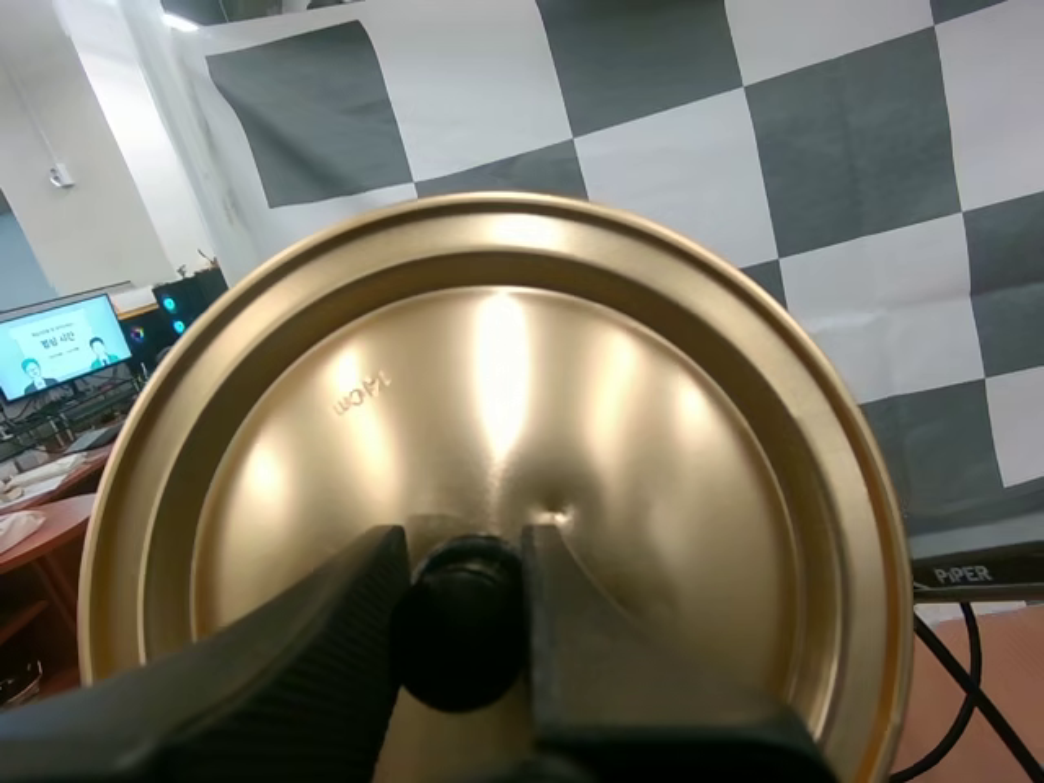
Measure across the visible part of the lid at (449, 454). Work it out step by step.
Physical size ≈ 17.5 cm
Edges: (132, 412), (897, 514)
Apparent size = √((897 - 132)² + (514 - 412)²) = 772 px
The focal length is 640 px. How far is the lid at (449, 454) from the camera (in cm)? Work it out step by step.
Depth = focal length × physical size / apparent size = 640 × 17.5 / 772 = 14.5 cm
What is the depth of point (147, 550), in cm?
14.5
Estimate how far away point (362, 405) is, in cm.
15.3
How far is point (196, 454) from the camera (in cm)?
15.0
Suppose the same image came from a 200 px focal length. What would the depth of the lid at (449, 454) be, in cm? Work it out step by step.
Depth = focal length × physical size / apparent size = 200 × 17.5 / 772 = 4.5 cm
